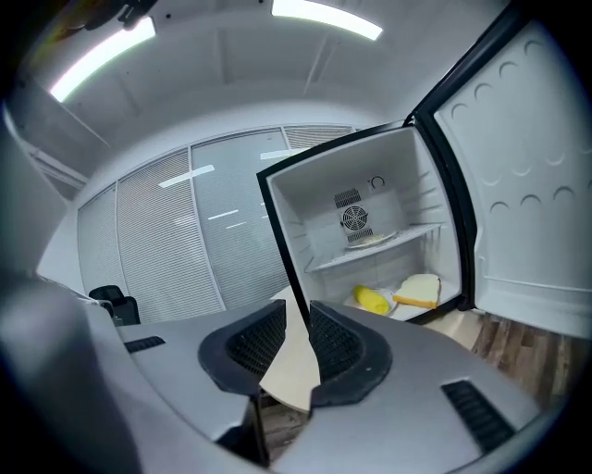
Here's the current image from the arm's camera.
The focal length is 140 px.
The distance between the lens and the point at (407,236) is 28.7 centimetres.
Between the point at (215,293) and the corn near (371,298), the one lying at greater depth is the point at (215,293).
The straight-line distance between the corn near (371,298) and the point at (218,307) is 133.5 centimetres.
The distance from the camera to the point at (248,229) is 126.0 centimetres.
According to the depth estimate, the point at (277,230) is 30.9 centimetres from the camera.
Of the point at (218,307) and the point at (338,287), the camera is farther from the point at (218,307).
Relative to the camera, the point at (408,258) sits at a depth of 40.0 centimetres.
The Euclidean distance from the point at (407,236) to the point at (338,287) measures 29.2 centimetres.
